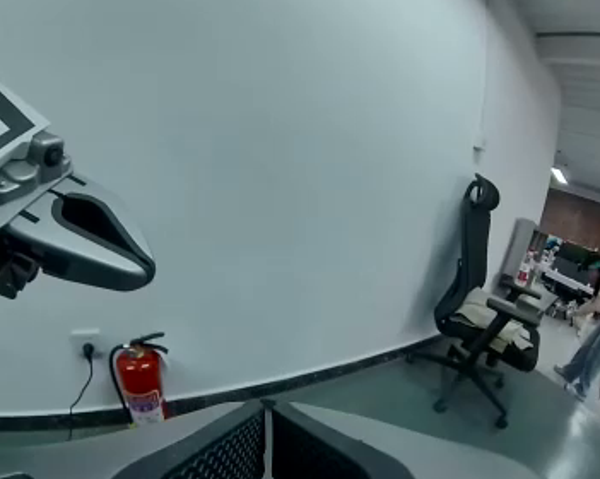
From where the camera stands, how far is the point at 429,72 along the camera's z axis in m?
0.977

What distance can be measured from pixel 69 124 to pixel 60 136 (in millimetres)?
36

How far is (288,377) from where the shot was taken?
1066mm

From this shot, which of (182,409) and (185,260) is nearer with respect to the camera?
(185,260)

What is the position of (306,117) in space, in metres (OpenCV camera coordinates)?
(0.026, -0.379, 0.779)

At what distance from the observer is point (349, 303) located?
1.110m

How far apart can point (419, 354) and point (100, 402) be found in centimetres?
167.0

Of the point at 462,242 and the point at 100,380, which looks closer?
the point at 100,380

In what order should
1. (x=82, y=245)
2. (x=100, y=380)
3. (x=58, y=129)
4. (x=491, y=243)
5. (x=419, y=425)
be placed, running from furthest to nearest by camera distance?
1. (x=491, y=243)
2. (x=419, y=425)
3. (x=100, y=380)
4. (x=58, y=129)
5. (x=82, y=245)

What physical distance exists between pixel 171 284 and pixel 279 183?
1.483ft

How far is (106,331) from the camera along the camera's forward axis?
627 millimetres

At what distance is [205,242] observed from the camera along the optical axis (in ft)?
2.395

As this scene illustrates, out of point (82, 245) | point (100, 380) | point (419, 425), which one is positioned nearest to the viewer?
point (82, 245)

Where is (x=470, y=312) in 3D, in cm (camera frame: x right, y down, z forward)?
(84.3, 33.0, 112.8)

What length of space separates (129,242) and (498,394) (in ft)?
6.291

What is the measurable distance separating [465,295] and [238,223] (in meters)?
1.100

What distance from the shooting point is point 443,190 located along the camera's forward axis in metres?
1.217

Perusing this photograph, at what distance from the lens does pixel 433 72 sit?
985 mm

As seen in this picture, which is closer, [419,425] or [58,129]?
[58,129]

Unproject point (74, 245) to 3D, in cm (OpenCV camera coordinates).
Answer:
(-14.9, 0.0, 13.5)

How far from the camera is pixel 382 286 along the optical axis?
3.885 feet

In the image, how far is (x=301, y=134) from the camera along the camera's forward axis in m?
0.787

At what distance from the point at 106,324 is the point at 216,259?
0.400 meters
